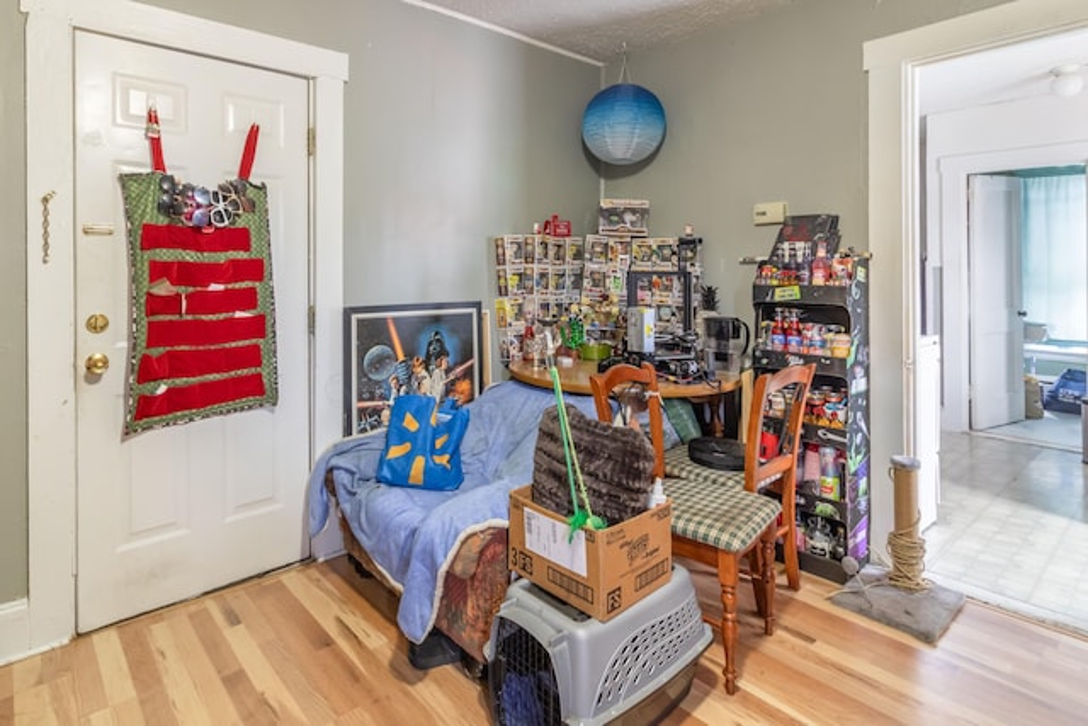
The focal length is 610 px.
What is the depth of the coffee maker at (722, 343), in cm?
288.1
